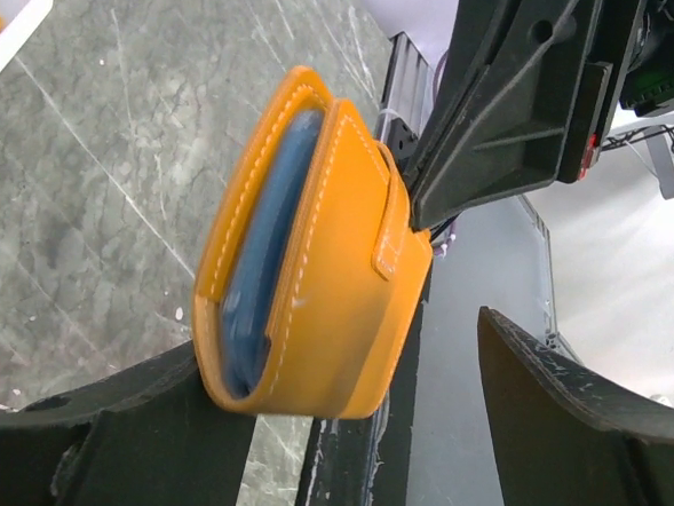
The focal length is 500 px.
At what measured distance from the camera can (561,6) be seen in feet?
0.53

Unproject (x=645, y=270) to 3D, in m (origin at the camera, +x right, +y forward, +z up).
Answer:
(0.928, 1.383, -0.053)

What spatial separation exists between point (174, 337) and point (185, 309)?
0.02 metres

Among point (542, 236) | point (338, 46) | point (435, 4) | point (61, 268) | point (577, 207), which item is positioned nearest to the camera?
point (61, 268)

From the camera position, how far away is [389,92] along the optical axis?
64.7 centimetres

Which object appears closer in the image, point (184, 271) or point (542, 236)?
point (184, 271)

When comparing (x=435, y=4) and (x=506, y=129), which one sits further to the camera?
(x=435, y=4)

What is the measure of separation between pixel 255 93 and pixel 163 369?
39.0cm

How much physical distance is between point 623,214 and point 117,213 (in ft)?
4.00

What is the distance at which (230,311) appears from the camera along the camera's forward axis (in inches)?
4.15

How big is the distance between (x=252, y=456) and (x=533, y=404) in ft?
0.96

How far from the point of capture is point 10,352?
0.846 feet

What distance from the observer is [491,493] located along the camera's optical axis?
21.99 inches

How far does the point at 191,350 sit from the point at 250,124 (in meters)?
0.35

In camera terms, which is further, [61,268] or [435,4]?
[435,4]

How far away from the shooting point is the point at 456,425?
0.54 metres

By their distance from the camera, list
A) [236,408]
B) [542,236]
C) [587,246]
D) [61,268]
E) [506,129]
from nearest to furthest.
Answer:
1. [236,408]
2. [506,129]
3. [61,268]
4. [542,236]
5. [587,246]

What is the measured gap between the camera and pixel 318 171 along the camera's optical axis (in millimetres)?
111

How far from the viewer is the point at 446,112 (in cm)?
17.3

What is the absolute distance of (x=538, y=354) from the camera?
0.325ft

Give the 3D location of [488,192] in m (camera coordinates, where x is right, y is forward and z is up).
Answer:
(0.060, 0.191, 0.024)

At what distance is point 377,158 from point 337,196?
0.078ft

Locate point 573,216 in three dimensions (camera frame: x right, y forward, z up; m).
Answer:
(0.610, 1.211, 0.093)
